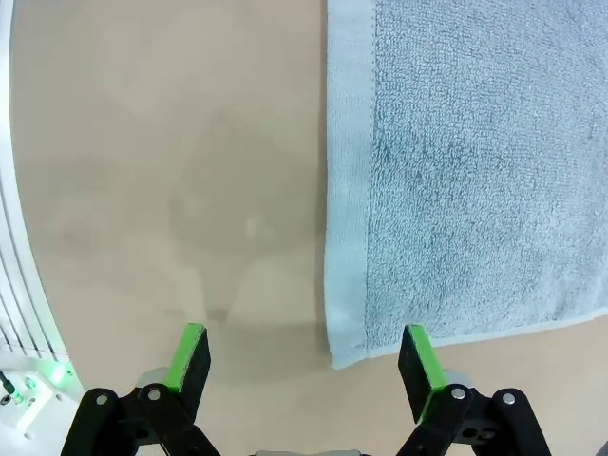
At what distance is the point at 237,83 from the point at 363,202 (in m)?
0.068

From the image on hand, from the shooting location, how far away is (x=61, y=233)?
0.133 meters

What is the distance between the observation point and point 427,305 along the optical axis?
15.6 centimetres

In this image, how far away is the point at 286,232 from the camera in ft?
0.459

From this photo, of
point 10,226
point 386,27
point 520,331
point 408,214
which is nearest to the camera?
point 386,27

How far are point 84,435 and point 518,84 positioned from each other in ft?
0.663

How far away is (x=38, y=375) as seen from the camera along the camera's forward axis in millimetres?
322

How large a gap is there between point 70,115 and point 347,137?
11.6 cm

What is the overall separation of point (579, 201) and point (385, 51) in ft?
0.426

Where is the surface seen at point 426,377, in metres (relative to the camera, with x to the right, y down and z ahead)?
(0.039, 0.046, 0.100)

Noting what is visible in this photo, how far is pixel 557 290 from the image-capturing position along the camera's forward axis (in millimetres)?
160

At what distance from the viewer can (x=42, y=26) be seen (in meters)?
0.098

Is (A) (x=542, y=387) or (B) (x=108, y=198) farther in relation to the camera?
(A) (x=542, y=387)

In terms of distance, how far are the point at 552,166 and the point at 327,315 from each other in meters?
0.132

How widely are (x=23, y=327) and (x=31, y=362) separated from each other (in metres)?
0.051

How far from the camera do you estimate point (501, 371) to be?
0.590 feet

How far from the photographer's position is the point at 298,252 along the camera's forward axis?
0.143 metres

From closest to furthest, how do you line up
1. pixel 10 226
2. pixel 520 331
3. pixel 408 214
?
pixel 408 214 → pixel 520 331 → pixel 10 226

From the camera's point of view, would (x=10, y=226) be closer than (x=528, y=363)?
No

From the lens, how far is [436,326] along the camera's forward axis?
0.530ft

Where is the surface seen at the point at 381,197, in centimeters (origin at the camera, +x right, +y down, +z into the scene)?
(3.1, -1.6, 13.6)

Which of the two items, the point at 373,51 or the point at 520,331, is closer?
the point at 373,51

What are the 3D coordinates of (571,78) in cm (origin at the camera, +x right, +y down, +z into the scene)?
(13.0, -7.7, 11.8)
